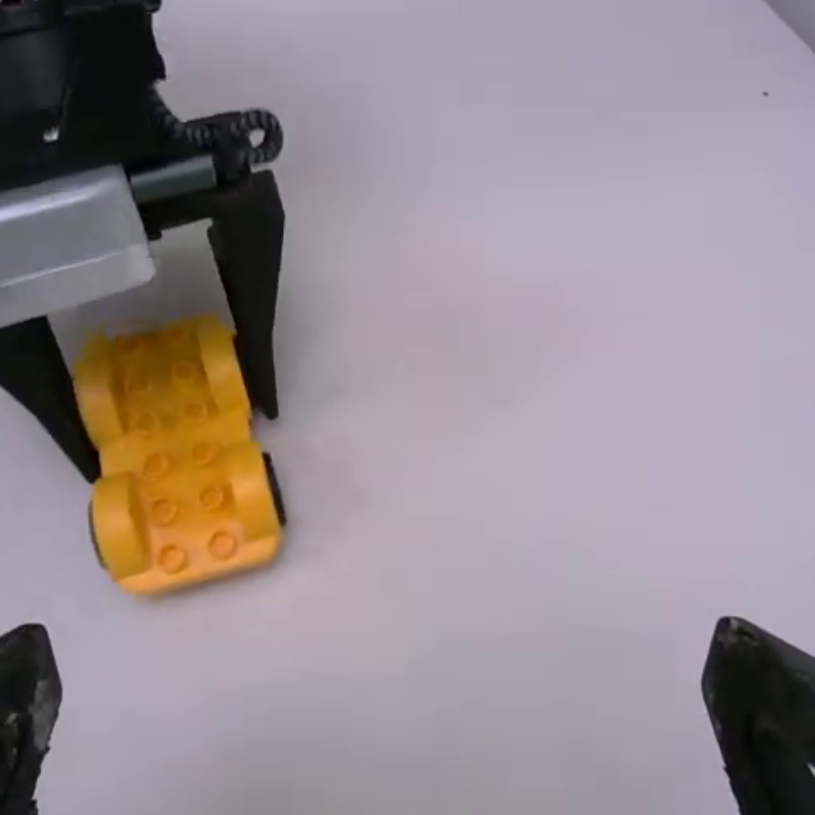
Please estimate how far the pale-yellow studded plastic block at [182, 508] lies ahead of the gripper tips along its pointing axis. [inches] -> 4
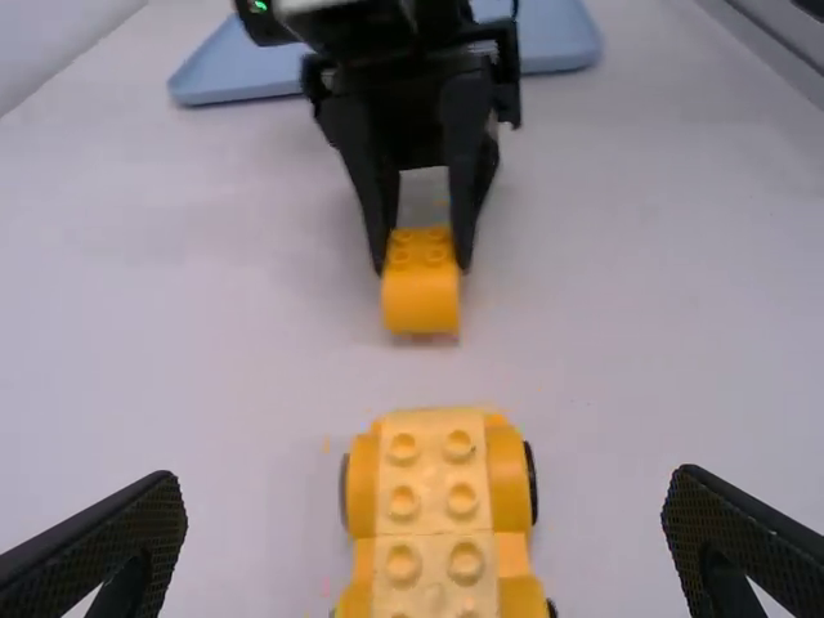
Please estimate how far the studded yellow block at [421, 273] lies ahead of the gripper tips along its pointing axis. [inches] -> 5
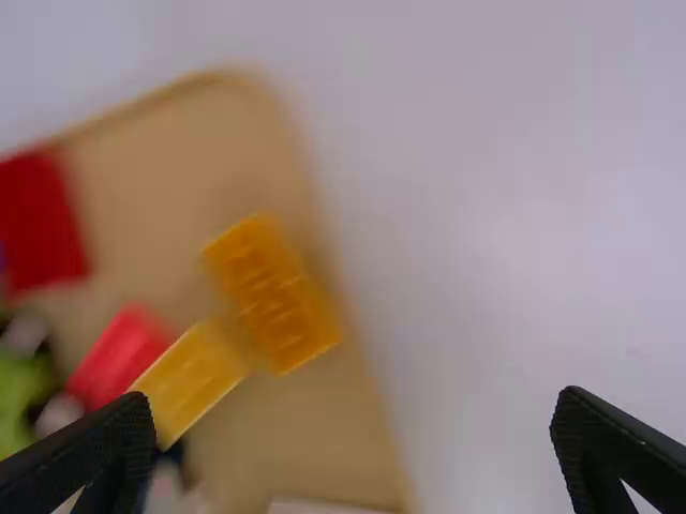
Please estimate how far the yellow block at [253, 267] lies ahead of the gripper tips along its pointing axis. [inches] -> 3
